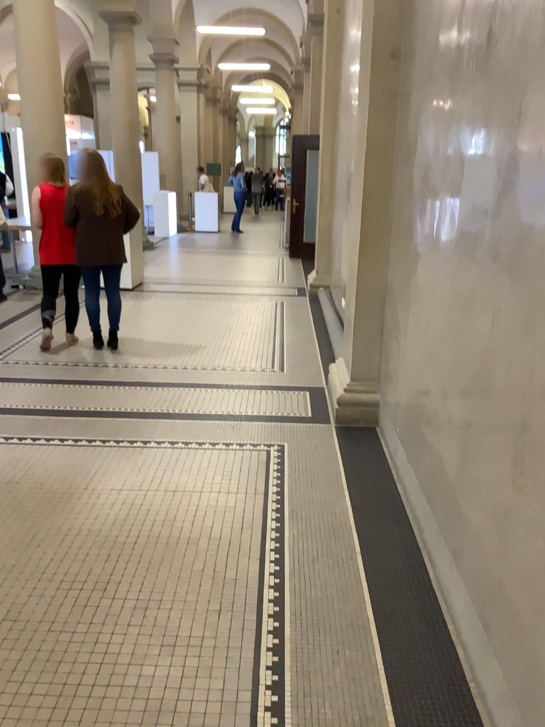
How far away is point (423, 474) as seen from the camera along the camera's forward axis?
105 inches

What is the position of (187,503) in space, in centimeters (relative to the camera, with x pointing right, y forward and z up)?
(-41, 286, -67)

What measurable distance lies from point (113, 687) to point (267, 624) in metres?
0.54

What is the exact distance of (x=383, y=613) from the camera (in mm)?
2182

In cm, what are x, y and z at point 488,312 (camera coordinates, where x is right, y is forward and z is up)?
(67, 190, 15)

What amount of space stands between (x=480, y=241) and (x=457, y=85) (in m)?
0.73

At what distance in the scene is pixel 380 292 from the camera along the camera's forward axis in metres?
3.68

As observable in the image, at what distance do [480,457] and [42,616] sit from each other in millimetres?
1589

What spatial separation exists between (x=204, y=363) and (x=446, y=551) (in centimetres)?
296

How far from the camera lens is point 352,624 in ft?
6.98

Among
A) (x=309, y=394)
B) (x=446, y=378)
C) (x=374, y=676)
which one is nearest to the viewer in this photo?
(x=374, y=676)

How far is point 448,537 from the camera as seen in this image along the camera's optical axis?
222cm

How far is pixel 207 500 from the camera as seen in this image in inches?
114

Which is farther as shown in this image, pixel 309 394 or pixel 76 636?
pixel 309 394

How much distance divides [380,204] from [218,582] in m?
2.35

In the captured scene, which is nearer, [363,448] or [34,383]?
[363,448]

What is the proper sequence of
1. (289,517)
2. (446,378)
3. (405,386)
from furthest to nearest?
(405,386)
(289,517)
(446,378)

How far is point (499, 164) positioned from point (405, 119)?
1.40 meters

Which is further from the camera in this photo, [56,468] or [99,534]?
[56,468]

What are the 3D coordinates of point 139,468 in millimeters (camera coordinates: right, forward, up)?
(-707, 3182, -563)

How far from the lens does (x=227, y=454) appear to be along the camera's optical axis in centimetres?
337

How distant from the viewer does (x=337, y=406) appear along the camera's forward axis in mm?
4078

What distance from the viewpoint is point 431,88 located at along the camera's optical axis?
268 cm
